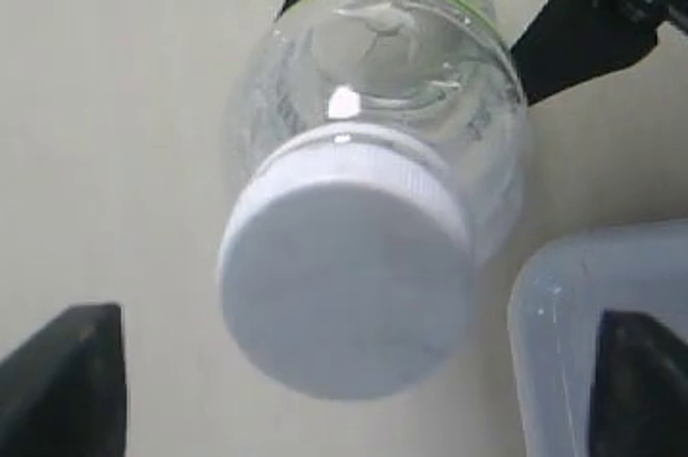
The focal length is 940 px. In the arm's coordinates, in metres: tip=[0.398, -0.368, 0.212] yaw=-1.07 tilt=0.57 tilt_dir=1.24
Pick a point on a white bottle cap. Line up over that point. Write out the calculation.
White bottle cap: at (346, 273)
Going straight down, the gripper lands at: (431, 347)
Offset right in the picture ≈ -0.010 m
Offset up in the picture ≈ 0.011 m
Picture right, in the arm's axes = (cos(yaw), sin(yaw)) = (cos(-1.07), sin(-1.07)) = (0.480, -0.877)
Picture up, in the arm's axes = (-sin(yaw), cos(yaw)) = (0.877, 0.480)
Move = offset right × picture right + offset up × picture up = -0.010 × (0.480, -0.877) + 0.011 × (0.877, 0.480) = (0.005, 0.014) m
Target = tip + move = (0.398, -0.368) + (0.005, 0.014) = (0.403, -0.354) m
Length of the move = √(0.005² + 0.014²) = 0.015 m
Lined up before moving (within 0.02 m)? 0.015 < 0.02, so yes
